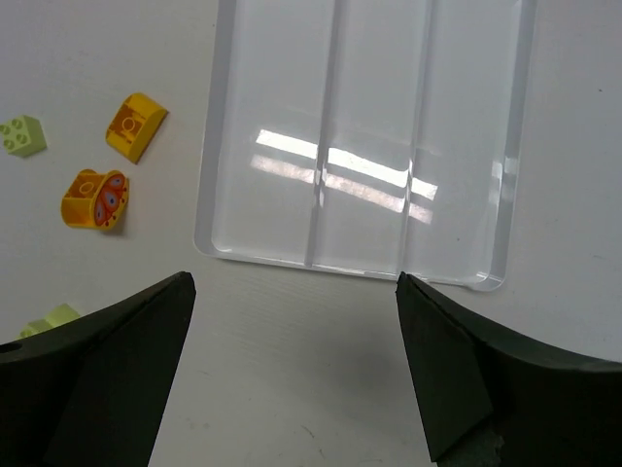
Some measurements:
1. To reach the translucent orange lego at (139, 117), does the tray at (363, 128) need to go left or right, judging by the image?
Left
2. Pretend the robot grabs the tray at (363, 128) and brings it to the yellow-green lego at (22, 133). Does the gripper carry it left or right in the frame?
Left
3. Based on the image, is the translucent orange lego at (139, 117) more than 2 centimetres across? (Y/N)
Y
